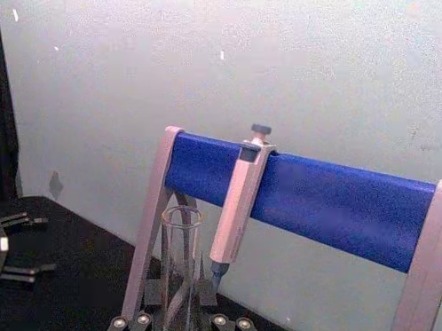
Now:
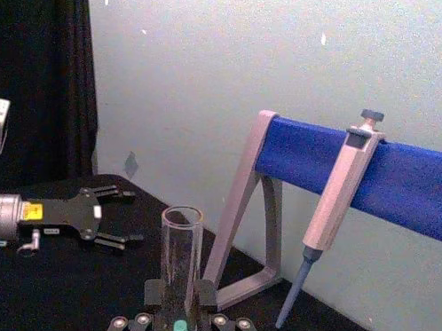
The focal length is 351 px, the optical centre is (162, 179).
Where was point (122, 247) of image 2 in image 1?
[32, 279]
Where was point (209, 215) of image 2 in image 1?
[131, 230]
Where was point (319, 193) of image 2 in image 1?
[223, 205]
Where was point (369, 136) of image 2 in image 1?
[259, 149]
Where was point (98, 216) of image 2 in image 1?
[4, 248]
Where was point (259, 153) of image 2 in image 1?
[168, 167]
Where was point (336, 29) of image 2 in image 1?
[233, 46]
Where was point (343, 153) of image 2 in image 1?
[238, 166]
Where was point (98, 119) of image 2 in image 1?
[18, 139]
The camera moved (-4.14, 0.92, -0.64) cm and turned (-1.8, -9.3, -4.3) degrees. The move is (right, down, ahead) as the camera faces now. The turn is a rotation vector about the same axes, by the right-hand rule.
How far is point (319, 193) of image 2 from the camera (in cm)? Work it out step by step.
In image 1: (223, 205)
Lens distortion: small
Without the rotation = (223, 205) rotated by (1.8, 9.3, 4.3) degrees = (282, 202)
Parallax in x = 282 − 319 = -37 px
Pixels from centre = 282 − 162 = 120 px
Depth = (focal length × move right − pixels from centre × move ahead) ÷ parallax = (351 × (-4.14) − 120 × (-0.64)) ÷ (-37) = (-1453.14 − (-76.8)) ÷ (-37) = -1376.34 ÷ (-37) = 37.2 cm
